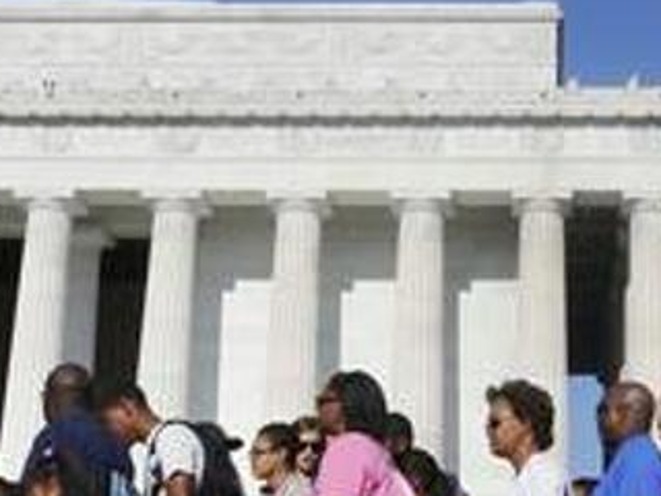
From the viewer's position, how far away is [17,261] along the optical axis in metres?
43.0

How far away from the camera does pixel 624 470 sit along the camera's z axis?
7463 millimetres

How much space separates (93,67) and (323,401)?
31.4 metres

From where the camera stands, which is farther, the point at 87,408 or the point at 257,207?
the point at 257,207

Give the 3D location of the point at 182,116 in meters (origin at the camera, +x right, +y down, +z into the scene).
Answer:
(-3.36, -3.02, 36.24)

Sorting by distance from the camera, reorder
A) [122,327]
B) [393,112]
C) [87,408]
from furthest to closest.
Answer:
[122,327] → [393,112] → [87,408]

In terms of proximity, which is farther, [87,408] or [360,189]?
[360,189]

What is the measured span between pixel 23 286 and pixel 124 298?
819cm

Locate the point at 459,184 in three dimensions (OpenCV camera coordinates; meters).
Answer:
(2.97, -1.46, 35.02)

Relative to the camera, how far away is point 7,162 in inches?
1447

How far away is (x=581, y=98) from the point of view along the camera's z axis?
3477cm

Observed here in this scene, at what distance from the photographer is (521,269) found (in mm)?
34514

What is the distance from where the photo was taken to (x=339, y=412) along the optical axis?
7739 millimetres

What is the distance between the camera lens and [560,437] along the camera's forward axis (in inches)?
1345

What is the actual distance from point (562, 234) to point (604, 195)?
1397mm

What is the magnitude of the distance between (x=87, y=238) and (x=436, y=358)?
9865 mm

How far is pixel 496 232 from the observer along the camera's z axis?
37355mm

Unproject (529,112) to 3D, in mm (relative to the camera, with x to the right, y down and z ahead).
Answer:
(4578, -3130, 34917)

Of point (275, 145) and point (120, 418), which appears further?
point (275, 145)

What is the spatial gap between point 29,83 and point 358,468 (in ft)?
104

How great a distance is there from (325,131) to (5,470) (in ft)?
34.1

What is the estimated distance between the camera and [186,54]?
3857 centimetres

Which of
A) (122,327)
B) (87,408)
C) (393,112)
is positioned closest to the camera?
(87,408)
